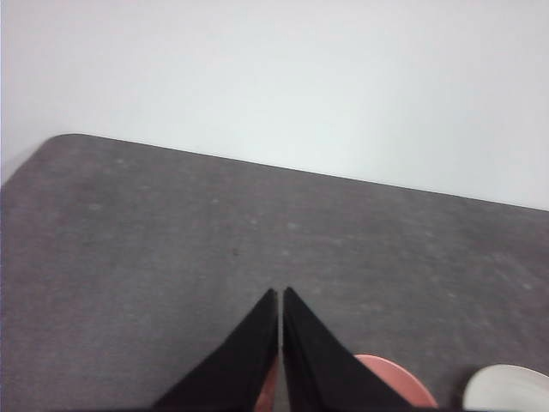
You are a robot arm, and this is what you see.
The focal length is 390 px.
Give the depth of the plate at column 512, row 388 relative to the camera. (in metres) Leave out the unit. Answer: 0.472
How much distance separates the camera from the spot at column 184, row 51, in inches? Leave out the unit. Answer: 26.2
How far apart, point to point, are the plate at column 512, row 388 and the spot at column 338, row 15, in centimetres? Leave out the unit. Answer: 59.6
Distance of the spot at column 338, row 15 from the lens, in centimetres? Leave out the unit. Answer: 65.0
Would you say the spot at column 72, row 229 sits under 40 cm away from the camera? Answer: No
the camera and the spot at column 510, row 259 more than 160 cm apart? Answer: No
